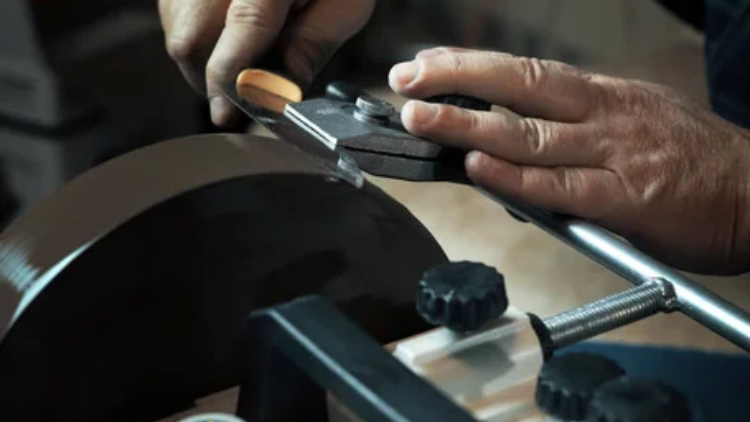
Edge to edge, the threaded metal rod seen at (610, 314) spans 0.013 meters.
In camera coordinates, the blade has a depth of 0.837 meters.
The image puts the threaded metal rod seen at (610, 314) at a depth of 0.748 meters.
